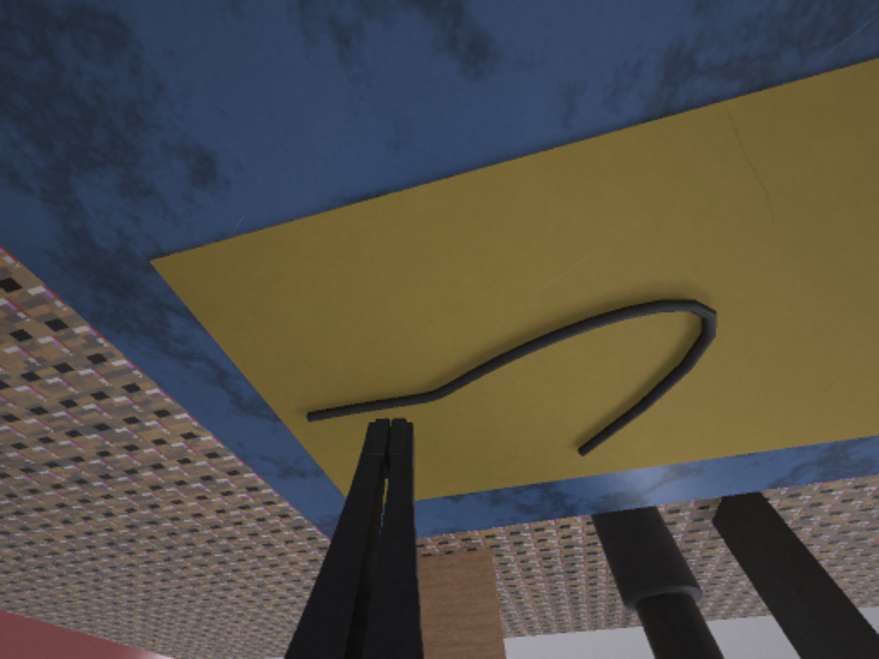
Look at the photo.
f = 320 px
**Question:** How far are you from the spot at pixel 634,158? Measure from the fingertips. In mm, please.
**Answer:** about 143 mm

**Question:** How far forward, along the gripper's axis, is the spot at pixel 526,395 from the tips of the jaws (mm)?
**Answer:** about 62 mm

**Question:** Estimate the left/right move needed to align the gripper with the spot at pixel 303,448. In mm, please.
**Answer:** left 82 mm

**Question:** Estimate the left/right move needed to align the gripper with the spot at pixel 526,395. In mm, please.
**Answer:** right 74 mm

